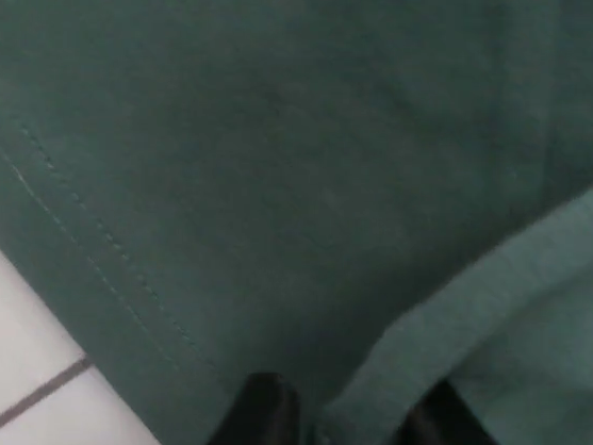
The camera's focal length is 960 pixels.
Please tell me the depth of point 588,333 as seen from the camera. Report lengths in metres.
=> 0.136 m.
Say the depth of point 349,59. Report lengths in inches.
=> 5.8 in.
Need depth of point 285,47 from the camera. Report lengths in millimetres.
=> 150 mm.
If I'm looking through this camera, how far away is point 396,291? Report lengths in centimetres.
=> 15.8 cm.
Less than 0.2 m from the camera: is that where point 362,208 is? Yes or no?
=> Yes.
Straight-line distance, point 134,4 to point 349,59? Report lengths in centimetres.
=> 3.6 cm.
